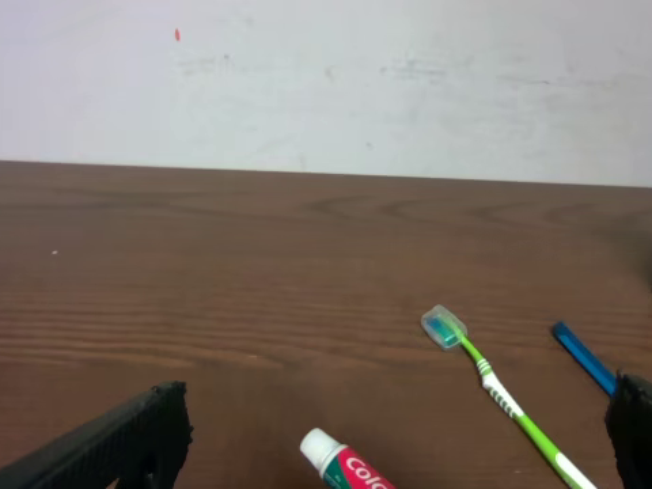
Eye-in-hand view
<question>Which direction should a lid resting on the toothpaste seen at (347, 467) be shifted in the image to cover the toothbrush seen at (497, 394) instead, left or right?</question>
<answer>right</answer>
<question>Packing a shelf left to right in the order shown in the photo, does the toothbrush seen at (497, 394) go in before or after the toothpaste seen at (347, 467)?</question>
<answer>after</answer>
